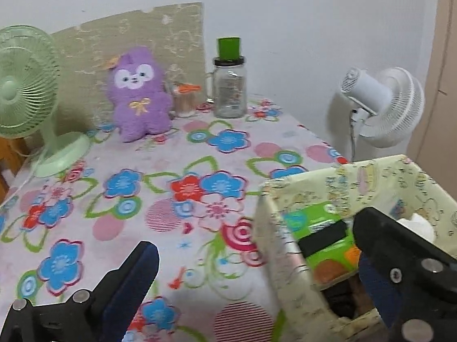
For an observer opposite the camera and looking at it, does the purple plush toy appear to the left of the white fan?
no
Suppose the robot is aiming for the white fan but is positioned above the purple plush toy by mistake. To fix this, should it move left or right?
right
